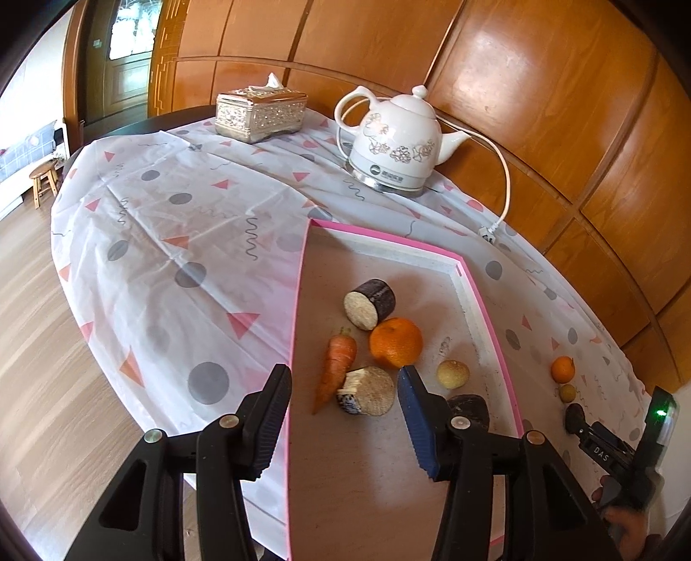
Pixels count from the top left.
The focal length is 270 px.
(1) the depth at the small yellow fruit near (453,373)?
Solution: Looking through the camera, the small yellow fruit near (453,373) is about 19.7 cm away.
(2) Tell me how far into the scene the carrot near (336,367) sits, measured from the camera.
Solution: The carrot near (336,367) appears at a camera distance of 17.8 cm.
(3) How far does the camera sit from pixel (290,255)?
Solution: Relative to the camera, pixel (290,255) sits at a depth of 26.0 cm.
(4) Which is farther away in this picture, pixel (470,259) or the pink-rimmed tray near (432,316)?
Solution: Seen from the camera, of pixel (470,259) and the pink-rimmed tray near (432,316) the further one is pixel (470,259).
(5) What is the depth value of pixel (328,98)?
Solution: The camera sees pixel (328,98) at a depth of 51.2 cm.
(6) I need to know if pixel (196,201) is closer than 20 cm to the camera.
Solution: no
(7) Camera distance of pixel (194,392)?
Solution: From the lens, pixel (194,392) is about 15.4 cm away.
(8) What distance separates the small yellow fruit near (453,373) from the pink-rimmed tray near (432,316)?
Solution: The distance from the small yellow fruit near (453,373) to the pink-rimmed tray near (432,316) is 7.4 cm.
